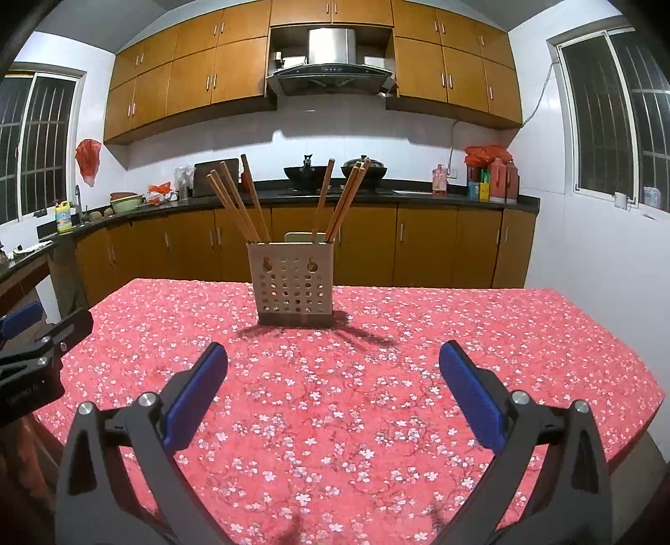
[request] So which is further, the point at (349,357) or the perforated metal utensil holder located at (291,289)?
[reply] the perforated metal utensil holder located at (291,289)
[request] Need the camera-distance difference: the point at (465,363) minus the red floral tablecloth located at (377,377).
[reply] -0.219 metres
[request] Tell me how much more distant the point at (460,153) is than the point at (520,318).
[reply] 1.458 metres
